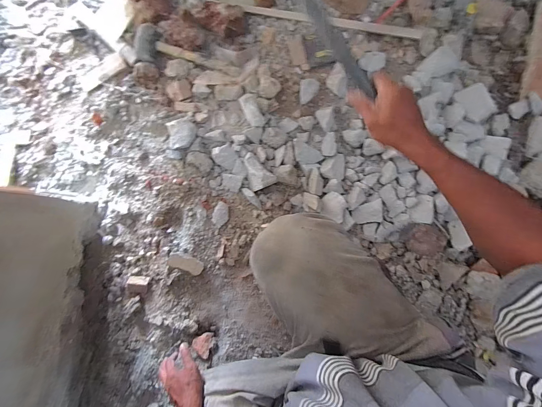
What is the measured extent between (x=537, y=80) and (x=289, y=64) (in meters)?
0.62

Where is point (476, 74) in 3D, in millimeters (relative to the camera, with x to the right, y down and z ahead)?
(538, -336, 724)

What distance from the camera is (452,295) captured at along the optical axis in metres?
0.67

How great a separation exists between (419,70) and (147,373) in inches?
42.34

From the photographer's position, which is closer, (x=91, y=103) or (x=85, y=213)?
(x=85, y=213)

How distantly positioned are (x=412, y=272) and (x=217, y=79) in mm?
718

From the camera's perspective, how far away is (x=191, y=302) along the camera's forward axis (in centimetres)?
75.8

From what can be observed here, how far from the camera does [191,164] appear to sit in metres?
0.76

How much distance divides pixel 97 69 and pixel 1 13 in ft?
1.27

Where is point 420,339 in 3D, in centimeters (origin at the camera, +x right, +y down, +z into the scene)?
(21.2, 19.2, 39.1)

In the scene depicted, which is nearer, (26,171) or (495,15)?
(495,15)

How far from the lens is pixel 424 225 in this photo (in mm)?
669

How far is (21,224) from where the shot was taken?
58.0 centimetres

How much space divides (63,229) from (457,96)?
1031 millimetres

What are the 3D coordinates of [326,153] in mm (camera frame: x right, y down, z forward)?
(143, -128, 715)

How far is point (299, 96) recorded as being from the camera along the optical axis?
751mm

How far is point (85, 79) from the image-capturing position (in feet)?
2.71

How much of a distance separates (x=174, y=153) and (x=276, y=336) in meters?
0.56

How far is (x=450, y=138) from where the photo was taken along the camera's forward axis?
2.261ft

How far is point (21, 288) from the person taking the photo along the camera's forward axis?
1.945ft

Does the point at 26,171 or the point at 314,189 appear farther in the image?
the point at 26,171
